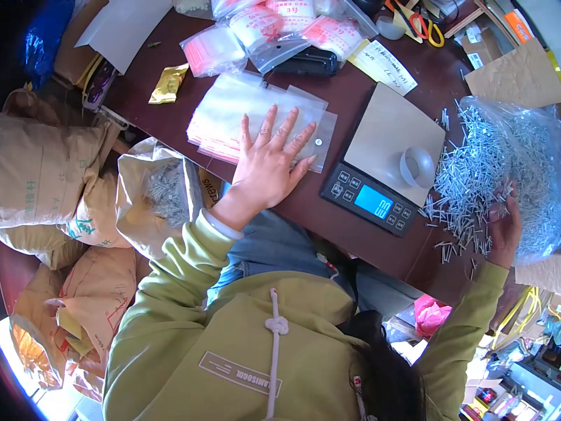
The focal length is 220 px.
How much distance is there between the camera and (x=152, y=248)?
1.291ft

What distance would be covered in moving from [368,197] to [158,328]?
33.5cm

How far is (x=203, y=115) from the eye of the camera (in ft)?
0.98

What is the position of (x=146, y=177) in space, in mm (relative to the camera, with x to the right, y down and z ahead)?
(-361, -85, 494)

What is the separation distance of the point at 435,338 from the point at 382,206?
0.905 ft

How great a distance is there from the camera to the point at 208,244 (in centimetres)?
26.5

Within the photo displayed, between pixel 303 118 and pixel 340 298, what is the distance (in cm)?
29.3

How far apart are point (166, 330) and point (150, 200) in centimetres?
44.4

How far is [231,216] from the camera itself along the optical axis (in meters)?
0.27

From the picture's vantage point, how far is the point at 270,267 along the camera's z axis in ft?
1.17

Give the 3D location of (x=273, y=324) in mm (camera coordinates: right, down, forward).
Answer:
(-10, 121, 208)

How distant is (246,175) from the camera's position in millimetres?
294

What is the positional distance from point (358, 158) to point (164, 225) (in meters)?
0.44

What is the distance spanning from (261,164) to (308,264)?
21.3 cm

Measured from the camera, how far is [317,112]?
31.8cm

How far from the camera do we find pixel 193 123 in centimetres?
30.3

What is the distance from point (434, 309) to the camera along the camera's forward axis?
582 mm

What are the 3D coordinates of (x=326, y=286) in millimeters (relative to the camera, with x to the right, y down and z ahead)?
(70, 120, 319)
